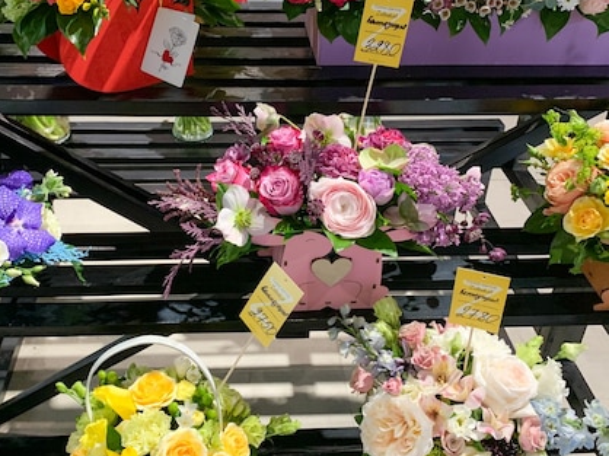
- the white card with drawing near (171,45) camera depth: 1.2 m.
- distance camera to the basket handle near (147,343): 1.2 m.
